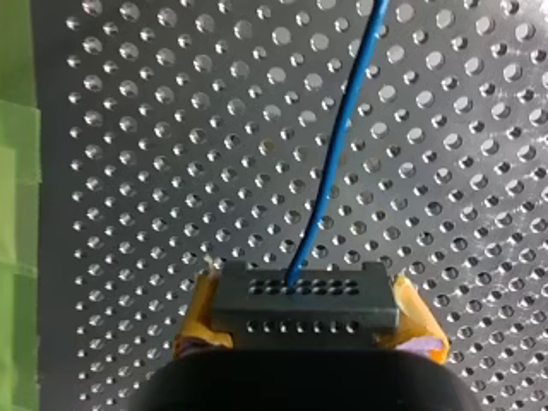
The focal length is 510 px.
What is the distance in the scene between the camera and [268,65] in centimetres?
27.7

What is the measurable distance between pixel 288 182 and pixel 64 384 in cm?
23.2

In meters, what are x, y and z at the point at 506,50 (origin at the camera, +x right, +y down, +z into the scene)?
(0.117, -0.078, 0.259)

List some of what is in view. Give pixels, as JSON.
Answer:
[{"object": "connector", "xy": [305, 300]}, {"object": "blue cable", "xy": [334, 154]}]

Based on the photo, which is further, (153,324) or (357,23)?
(153,324)

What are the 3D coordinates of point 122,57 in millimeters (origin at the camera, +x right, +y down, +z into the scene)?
(-81, -80, 285)

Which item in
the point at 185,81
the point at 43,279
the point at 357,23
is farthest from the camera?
the point at 43,279

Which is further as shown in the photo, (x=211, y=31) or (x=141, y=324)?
(x=141, y=324)

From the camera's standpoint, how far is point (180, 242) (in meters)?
0.324

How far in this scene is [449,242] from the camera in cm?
30.1

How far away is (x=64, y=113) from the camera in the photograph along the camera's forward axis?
0.301 meters

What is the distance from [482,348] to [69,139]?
0.937 feet

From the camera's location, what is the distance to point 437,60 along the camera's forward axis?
26.5 cm

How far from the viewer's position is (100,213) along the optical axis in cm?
32.5

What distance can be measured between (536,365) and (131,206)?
27.8cm

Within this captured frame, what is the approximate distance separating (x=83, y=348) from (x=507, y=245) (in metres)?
0.290

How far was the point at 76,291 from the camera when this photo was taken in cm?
34.8

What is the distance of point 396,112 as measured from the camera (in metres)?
0.277
